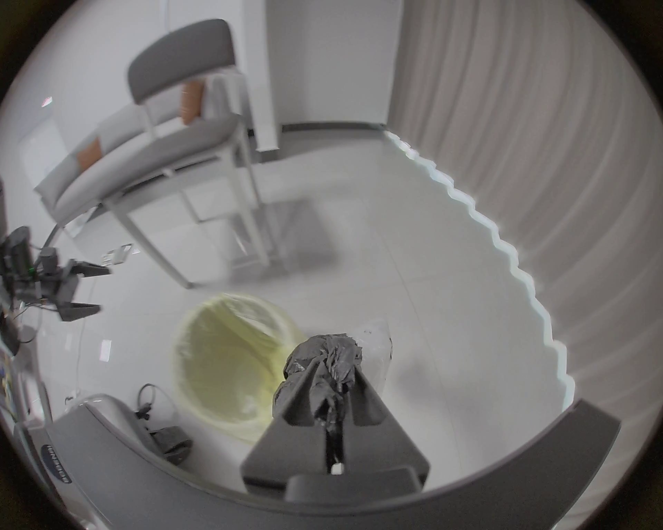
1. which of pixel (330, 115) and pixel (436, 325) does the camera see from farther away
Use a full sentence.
Between pixel (436, 325) and pixel (330, 115), the one that lies farther from the camera is pixel (330, 115).
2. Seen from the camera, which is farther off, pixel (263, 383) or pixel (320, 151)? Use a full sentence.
Between pixel (320, 151) and pixel (263, 383), the one that lies farther from the camera is pixel (320, 151).
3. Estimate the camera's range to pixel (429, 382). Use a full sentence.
The camera is separated from pixel (429, 382) by 42.3 centimetres.
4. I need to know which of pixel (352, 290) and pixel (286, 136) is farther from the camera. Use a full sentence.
Of the pair pixel (352, 290) and pixel (286, 136), the one farther out is pixel (286, 136).
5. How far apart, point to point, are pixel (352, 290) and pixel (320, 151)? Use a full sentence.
The real-world distance between pixel (352, 290) and pixel (320, 151) is approximately 115.4 centimetres.
